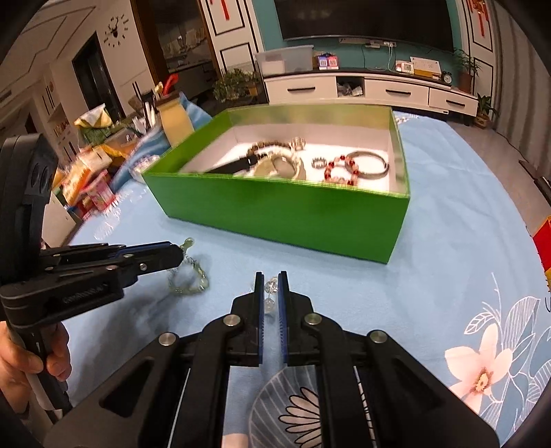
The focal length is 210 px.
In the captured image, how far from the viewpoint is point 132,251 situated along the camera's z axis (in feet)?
0.433

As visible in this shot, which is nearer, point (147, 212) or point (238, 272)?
point (238, 272)

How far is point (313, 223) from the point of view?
0.160 m

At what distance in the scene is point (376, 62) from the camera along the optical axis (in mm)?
1354

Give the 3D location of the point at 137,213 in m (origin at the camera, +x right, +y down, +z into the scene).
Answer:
(-0.220, -0.018, 0.297)

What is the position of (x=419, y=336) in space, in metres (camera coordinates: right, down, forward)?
(0.107, 0.082, 0.111)

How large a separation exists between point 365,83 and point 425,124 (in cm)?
141.2

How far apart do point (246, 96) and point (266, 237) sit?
1.954 meters

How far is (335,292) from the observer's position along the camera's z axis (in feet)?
0.508

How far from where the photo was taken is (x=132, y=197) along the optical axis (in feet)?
1.117

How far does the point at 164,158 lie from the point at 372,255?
0.265 meters

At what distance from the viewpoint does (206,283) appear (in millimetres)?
184

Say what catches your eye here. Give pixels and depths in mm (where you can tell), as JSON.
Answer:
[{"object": "green box", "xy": [275, 210], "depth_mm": 166}, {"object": "clear bead bracelet", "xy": [269, 291]}, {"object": "flowered blue tablecloth", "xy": [464, 261]}]

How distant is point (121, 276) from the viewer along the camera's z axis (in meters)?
0.098

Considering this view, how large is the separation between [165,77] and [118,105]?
37.91 inches

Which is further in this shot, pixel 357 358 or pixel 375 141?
pixel 375 141

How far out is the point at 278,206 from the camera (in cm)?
16.1

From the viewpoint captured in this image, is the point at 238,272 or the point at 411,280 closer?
the point at 411,280
